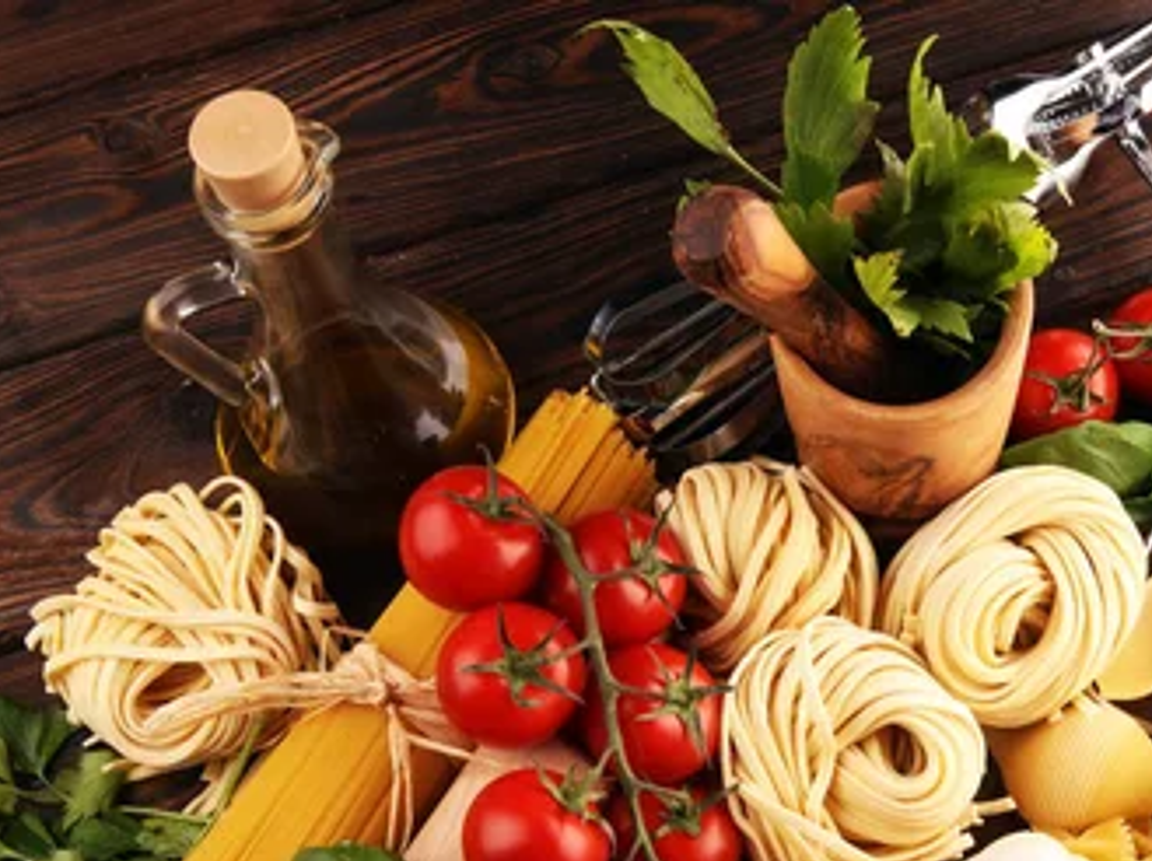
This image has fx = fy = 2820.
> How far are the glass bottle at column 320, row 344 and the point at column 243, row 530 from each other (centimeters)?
5.8 cm.
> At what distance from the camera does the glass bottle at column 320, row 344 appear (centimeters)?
73.9 cm.
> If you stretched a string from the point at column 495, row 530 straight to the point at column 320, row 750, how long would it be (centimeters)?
7.9 cm.
